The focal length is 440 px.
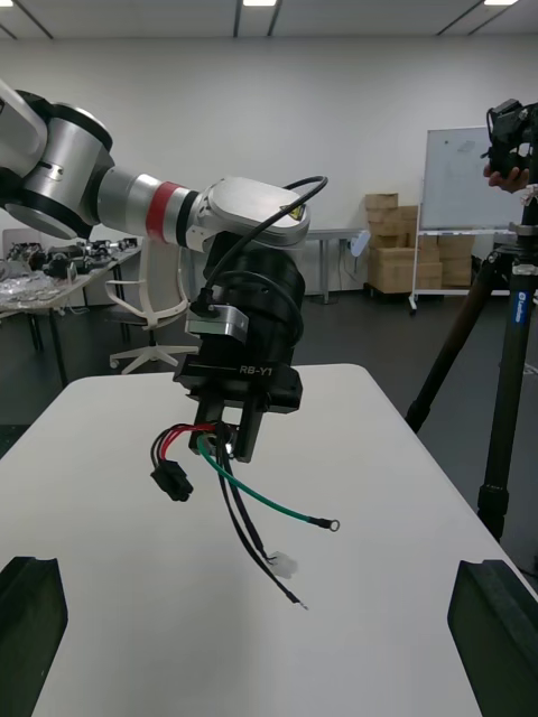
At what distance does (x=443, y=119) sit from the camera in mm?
4964

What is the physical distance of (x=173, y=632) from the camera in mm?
433

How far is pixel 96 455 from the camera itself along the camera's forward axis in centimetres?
76.7

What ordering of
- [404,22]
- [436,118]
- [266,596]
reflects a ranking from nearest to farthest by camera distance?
[266,596], [404,22], [436,118]

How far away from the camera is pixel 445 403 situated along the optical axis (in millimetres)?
2842

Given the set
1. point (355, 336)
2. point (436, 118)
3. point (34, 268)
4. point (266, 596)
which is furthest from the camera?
point (436, 118)

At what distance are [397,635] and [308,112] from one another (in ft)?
17.733

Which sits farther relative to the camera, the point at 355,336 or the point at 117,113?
the point at 117,113

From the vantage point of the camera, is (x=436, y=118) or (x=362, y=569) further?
(x=436, y=118)

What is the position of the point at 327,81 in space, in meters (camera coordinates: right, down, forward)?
(0.716, -3.068, 4.802)

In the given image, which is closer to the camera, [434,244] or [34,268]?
[34,268]

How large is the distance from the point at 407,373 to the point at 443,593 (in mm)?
2891

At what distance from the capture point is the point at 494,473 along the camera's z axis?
0.833 m

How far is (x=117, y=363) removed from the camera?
11.215 ft

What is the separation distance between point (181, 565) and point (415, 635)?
0.862 feet

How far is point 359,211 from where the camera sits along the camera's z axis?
5.202 m

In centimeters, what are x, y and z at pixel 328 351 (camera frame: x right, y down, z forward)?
(56.3, -7.2, 376.1)

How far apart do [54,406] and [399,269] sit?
4.602 m

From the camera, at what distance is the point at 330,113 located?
489.7 centimetres

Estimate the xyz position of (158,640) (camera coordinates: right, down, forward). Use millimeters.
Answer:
(-101, 273, 424)

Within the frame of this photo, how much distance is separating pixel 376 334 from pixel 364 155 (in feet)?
7.490

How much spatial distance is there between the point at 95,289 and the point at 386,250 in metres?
3.345

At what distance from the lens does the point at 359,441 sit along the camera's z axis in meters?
0.780
